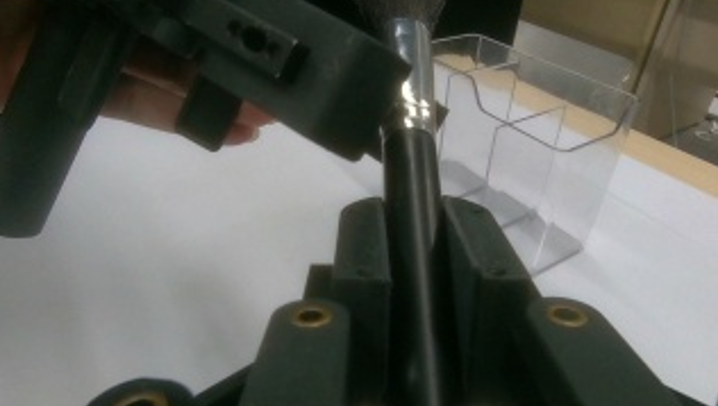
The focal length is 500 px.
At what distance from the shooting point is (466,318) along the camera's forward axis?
7.4 cm

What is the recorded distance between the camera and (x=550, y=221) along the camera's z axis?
273 mm

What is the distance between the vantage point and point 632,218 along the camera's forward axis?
34.2 centimetres

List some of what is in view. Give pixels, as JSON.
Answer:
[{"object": "makeup brush", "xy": [403, 105]}]

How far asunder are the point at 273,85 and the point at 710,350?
270 mm

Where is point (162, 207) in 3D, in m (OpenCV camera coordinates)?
(-0.132, 0.003, 0.335)

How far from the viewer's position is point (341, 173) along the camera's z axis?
376 millimetres

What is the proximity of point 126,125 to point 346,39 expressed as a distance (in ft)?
1.291

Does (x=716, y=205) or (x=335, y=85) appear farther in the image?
(x=716, y=205)

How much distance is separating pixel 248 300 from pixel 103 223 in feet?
0.396

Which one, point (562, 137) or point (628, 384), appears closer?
point (628, 384)

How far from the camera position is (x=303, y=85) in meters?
0.100

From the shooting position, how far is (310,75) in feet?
0.321

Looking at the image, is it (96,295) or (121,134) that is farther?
(121,134)

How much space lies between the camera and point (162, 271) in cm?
28.6

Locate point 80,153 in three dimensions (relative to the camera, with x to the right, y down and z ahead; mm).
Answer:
(-215, -39, 384)

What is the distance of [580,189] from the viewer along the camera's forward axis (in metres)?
0.269

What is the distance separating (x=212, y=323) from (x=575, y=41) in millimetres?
1753
